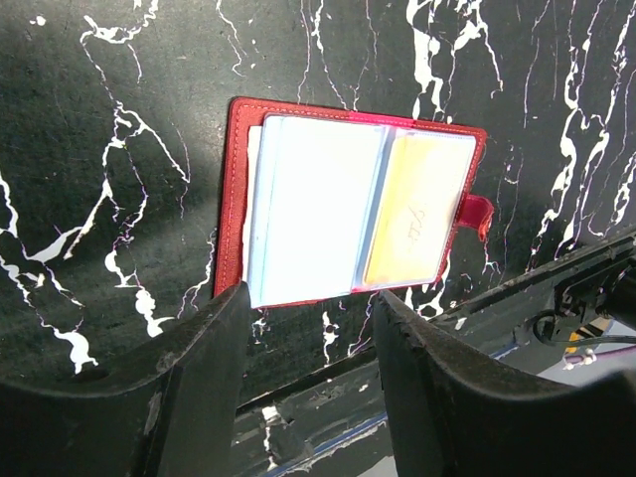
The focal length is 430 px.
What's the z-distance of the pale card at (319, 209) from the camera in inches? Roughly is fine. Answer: about 9 inches
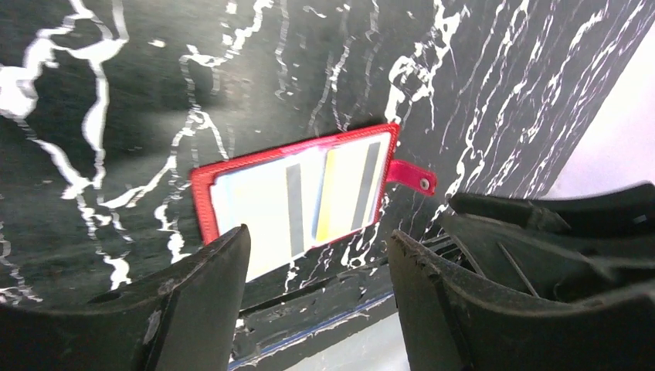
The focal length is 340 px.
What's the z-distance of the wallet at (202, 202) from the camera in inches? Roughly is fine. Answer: about 8 inches
